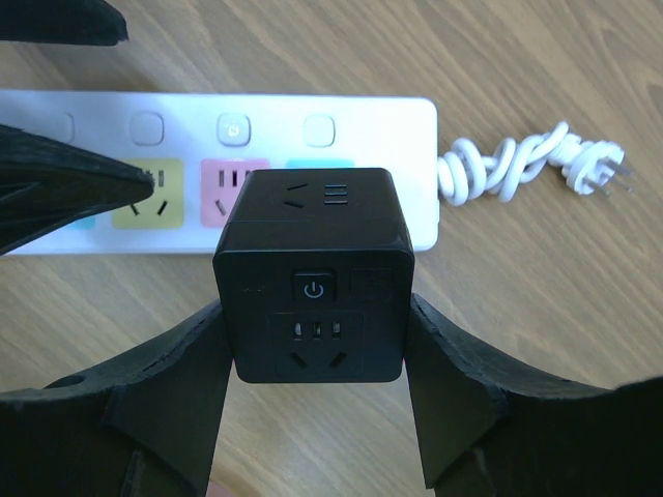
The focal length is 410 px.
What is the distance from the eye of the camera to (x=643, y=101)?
0.250 meters

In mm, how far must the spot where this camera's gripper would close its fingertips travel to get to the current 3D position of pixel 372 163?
90

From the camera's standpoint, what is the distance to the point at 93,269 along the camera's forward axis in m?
0.226

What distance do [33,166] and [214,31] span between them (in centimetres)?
15.1

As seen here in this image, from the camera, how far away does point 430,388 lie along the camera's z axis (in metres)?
0.105

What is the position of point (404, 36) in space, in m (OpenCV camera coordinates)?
(0.041, -0.125, 0.237)

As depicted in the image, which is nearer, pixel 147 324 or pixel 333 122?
pixel 333 122

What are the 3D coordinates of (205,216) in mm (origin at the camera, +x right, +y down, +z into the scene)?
(-63, -17, 201)

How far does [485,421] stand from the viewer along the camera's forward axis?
0.067m

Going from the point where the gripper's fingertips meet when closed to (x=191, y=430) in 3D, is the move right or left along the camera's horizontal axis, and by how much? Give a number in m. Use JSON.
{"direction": "left", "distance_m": 0.031}

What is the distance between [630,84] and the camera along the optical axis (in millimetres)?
249

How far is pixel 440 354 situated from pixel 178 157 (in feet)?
0.531

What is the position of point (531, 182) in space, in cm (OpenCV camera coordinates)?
(11.9, -4.1, 24.5)

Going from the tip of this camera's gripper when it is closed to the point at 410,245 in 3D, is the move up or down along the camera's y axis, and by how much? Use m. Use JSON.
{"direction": "up", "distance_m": 0.021}

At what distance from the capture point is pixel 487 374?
0.077 m

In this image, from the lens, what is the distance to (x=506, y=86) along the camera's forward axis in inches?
9.56

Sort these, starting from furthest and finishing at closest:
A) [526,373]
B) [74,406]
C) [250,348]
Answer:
[250,348]
[526,373]
[74,406]

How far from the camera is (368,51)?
0.773 ft

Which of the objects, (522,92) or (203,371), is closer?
(203,371)

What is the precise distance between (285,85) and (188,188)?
84mm

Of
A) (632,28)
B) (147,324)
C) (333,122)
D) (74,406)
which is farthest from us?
(632,28)

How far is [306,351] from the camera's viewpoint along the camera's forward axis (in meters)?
0.134

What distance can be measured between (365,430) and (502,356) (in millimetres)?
172

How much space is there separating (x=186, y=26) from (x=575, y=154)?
0.746 feet

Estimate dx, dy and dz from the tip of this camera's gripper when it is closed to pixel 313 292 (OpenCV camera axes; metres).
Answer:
(-0.001, -0.007, -0.025)

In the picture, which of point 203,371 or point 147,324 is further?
point 147,324

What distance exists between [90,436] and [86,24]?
0.585 feet
